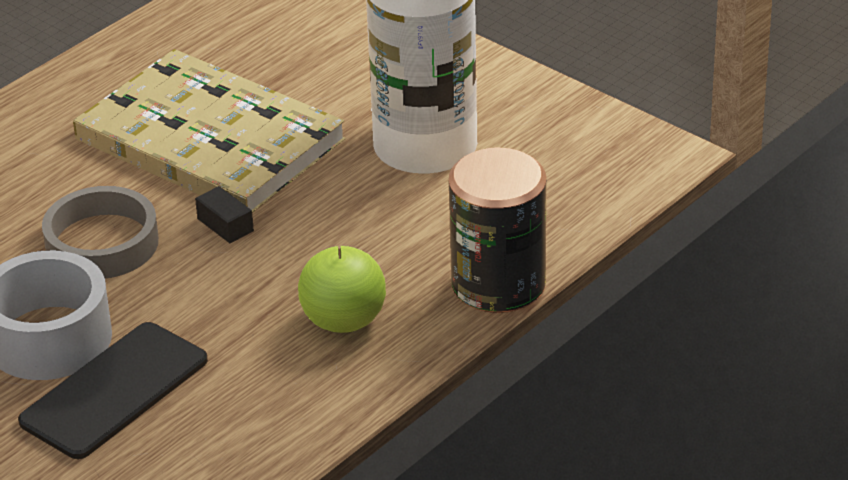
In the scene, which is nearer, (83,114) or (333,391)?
(333,391)

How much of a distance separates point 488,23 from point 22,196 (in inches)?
74.57

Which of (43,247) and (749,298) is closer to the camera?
(749,298)

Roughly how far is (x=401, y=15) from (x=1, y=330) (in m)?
0.403

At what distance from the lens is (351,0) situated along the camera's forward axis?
2.241m

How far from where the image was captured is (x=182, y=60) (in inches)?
84.13

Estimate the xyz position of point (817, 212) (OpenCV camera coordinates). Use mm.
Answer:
(228, -16, 1416)

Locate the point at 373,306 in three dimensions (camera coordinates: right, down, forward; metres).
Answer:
(-0.038, 0.050, 1.848)

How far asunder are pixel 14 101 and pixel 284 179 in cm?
27.4

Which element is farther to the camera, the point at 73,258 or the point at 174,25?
the point at 174,25

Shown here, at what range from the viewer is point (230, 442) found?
178.1 cm

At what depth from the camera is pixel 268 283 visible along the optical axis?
6.310 feet

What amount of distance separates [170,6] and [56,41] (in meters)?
1.631

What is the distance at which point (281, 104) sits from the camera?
2.081 m

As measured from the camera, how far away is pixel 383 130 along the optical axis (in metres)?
2.023

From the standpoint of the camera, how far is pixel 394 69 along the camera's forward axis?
6.474 feet

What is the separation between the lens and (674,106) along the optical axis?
365.0 centimetres
